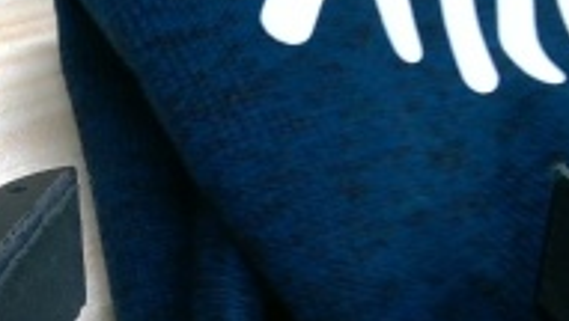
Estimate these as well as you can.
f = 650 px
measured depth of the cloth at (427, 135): 120mm
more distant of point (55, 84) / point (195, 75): point (55, 84)
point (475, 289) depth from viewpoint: 100mm
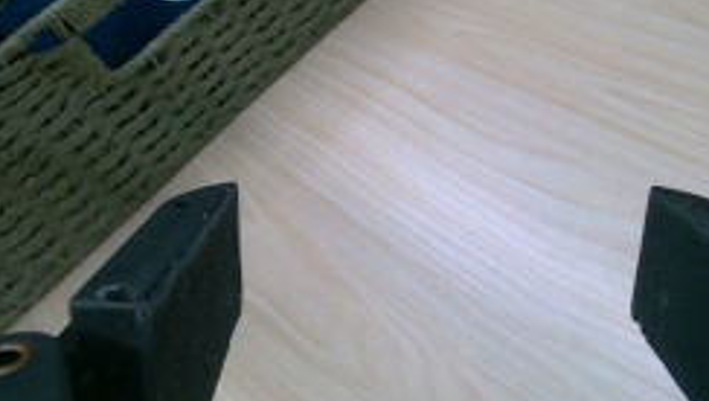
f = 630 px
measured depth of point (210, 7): 341mm
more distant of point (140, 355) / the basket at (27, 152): the basket at (27, 152)
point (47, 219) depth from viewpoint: 336mm
